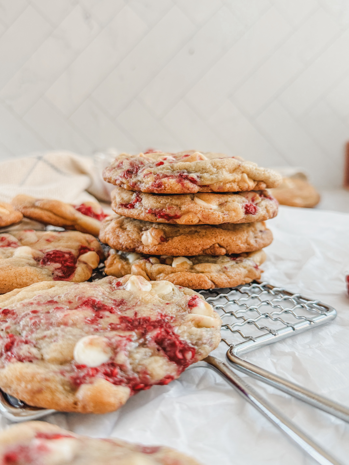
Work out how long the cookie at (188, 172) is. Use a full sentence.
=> A ruler laid along the cookie at (188, 172) would read about 3.5 inches.
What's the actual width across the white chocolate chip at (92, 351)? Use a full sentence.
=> The breadth of the white chocolate chip at (92, 351) is about 0.6 inches.
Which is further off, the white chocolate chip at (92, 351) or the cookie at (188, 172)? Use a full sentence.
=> Of the white chocolate chip at (92, 351) and the cookie at (188, 172), the one farther from the camera is the cookie.
